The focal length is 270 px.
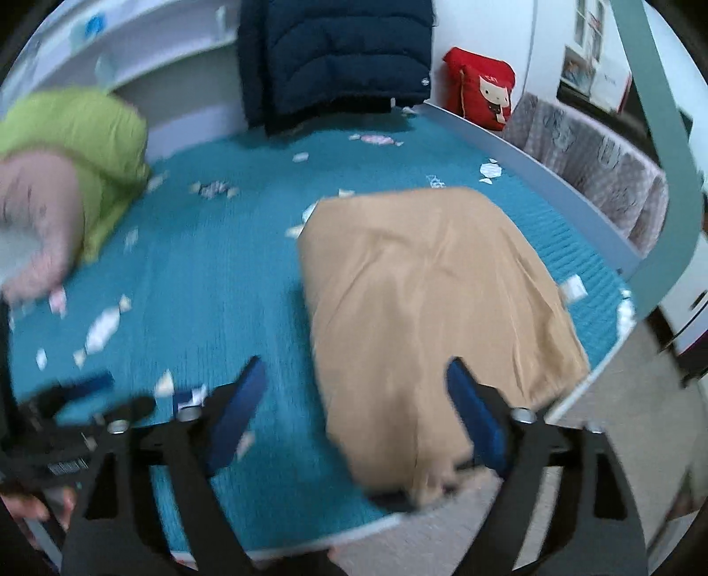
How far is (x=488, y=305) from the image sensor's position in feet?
0.77

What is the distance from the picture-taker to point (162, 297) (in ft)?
1.31

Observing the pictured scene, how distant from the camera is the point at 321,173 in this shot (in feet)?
2.10

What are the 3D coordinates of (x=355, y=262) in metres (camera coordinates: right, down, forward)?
(0.001, -0.024, 0.245)

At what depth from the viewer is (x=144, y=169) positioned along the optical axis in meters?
0.59

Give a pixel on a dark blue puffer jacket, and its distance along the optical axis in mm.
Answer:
(336,57), 578 mm

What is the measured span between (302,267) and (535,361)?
0.25 meters

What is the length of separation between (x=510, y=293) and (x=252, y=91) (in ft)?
2.58

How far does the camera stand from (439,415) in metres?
0.18

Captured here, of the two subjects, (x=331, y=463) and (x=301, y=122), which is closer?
(x=331, y=463)

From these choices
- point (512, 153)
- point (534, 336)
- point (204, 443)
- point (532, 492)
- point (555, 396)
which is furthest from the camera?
point (512, 153)

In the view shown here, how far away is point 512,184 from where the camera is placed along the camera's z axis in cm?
63.3

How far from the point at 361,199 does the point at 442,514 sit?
0.36m

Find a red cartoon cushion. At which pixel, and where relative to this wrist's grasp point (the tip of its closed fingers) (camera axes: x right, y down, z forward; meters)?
[480, 93], offset (0.580, -0.942, 0.790)

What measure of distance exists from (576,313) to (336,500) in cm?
47.6

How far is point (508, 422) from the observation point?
70mm

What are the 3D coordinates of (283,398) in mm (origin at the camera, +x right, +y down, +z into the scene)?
(-87, 134, 310)

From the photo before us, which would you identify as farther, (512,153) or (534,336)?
(512,153)

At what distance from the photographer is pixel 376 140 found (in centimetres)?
78.6

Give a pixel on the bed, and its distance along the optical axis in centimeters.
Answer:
(212, 283), 42.0 centimeters
